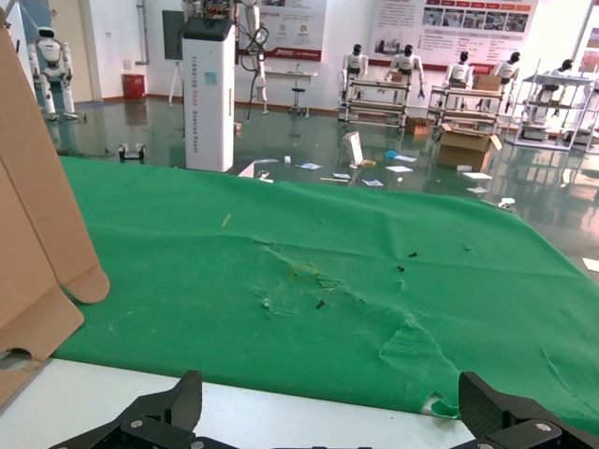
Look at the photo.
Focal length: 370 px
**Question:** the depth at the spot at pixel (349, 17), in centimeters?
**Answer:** It's about 584.8 centimeters away.

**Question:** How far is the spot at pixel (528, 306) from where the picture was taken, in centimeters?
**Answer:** 44.9 centimeters from the camera.

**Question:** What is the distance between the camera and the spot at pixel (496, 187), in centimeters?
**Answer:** 371.9 centimeters.

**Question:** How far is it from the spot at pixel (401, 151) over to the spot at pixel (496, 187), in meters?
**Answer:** Around 1.391 meters.

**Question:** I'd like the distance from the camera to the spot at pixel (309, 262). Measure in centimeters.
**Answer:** 50.9 centimeters, roughly.

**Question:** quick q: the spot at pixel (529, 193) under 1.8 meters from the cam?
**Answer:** no

